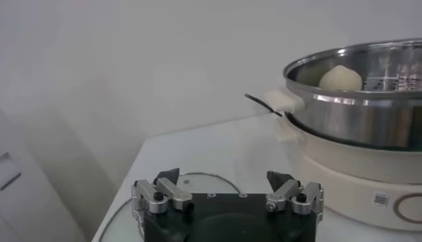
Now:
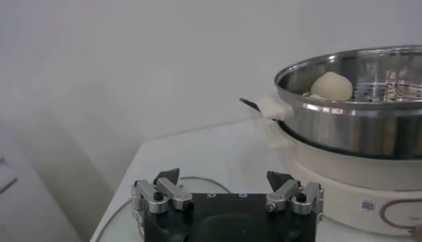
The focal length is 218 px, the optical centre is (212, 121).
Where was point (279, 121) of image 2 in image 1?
[288, 115]
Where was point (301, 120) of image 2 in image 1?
[311, 111]
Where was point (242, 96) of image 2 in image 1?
[248, 93]
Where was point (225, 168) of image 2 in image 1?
[230, 164]
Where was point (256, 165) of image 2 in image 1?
[262, 161]
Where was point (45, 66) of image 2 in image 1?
[51, 61]
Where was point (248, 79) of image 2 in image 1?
[254, 76]
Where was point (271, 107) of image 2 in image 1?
[280, 100]
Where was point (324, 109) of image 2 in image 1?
[335, 99]
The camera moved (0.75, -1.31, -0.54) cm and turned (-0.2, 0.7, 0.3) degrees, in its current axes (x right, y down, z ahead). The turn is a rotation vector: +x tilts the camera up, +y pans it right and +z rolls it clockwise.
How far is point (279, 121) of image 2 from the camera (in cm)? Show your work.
In image 1: (288, 115)
Lens distortion: small
Without the rotation = (288, 115) rotated by (0.2, -0.7, -0.3) degrees = (285, 114)
Disparity in y = 114 - 121 = -7 px, too small to triangulate
Depth by eye ~ 38.5 cm
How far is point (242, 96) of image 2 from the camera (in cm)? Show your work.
In image 1: (248, 93)
Lens distortion: small
Without the rotation = (248, 93) rotated by (0.2, -0.7, -0.3) degrees = (245, 92)
Disparity in y = 92 - 96 = -4 px, too small to triangulate
Depth by eye ~ 72.6 cm
